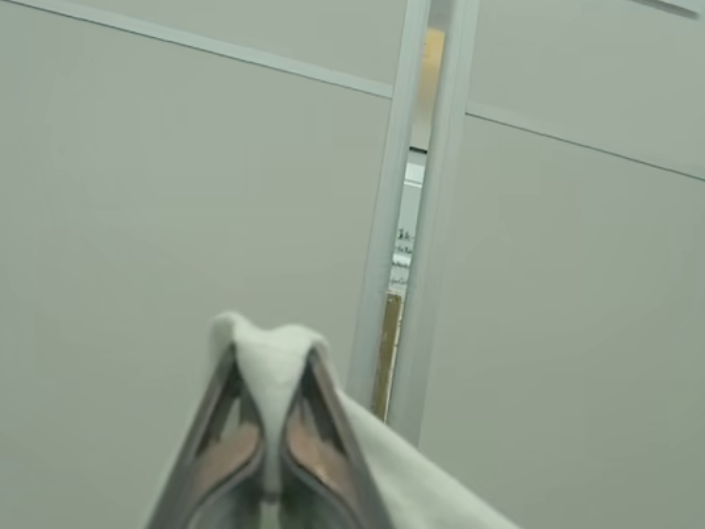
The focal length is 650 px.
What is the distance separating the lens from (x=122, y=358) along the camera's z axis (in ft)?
2.150

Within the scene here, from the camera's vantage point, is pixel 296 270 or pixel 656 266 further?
pixel 656 266

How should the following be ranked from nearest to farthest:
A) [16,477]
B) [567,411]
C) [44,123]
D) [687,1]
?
[16,477], [44,123], [567,411], [687,1]

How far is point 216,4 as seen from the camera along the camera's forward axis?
78.7 centimetres

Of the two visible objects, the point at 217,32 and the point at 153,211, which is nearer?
the point at 153,211

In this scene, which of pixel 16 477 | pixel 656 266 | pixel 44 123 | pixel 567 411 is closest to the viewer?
pixel 16 477

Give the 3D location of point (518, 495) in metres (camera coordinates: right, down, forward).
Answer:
(0.181, 0.254, 0.722)

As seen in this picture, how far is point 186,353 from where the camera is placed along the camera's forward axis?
67.8 cm

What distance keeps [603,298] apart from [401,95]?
0.341 metres

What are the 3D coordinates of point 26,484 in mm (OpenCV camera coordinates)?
(-329, 223, 594)

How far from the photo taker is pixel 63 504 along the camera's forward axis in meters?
0.600

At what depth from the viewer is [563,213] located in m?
0.830

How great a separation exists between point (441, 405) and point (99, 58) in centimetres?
56.0

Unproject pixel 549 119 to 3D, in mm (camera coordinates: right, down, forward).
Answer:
(235, -176, 854)

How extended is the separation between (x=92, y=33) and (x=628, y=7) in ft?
2.248

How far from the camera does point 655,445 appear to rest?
2.565 feet

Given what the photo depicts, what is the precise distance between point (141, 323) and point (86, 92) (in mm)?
277

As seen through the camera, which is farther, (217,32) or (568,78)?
(568,78)

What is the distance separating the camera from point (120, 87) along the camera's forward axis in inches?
28.91

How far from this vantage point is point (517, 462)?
733 millimetres

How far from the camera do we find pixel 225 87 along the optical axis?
0.772m

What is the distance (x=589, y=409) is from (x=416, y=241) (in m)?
0.276

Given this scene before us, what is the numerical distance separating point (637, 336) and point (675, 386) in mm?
73
